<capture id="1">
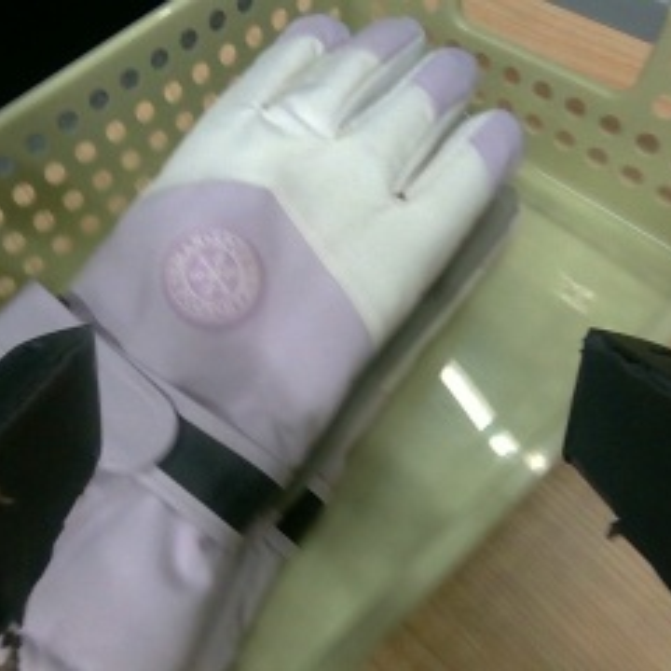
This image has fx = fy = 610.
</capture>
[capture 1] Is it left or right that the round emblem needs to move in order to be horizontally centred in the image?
right
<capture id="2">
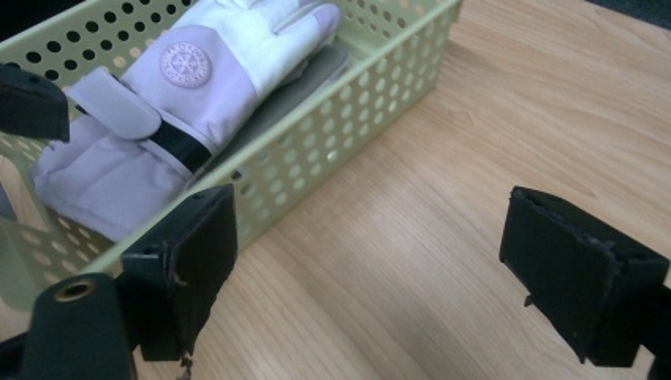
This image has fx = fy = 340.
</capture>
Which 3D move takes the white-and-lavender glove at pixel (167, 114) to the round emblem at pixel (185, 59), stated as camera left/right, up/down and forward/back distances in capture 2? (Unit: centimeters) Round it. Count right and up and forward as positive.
(1, 4, 1)
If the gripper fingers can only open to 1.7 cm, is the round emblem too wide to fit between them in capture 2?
yep
